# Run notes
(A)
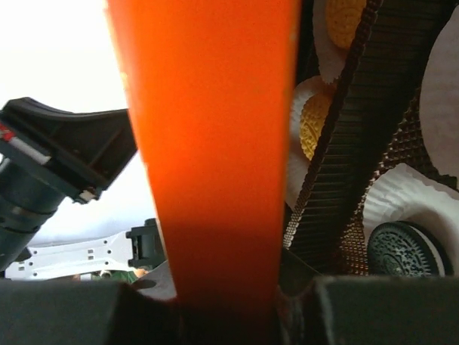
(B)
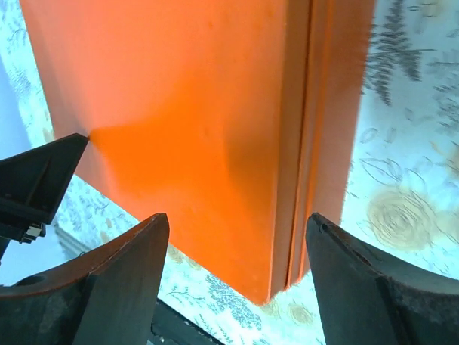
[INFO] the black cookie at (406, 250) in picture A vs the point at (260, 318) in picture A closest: The point at (260, 318) in picture A.
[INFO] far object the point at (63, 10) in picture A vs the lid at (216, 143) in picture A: The point at (63, 10) in picture A.
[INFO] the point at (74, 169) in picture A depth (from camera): 273 millimeters.
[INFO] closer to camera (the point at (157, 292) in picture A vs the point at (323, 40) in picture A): The point at (157, 292) in picture A.
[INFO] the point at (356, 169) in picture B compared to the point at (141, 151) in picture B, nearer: The point at (356, 169) in picture B.
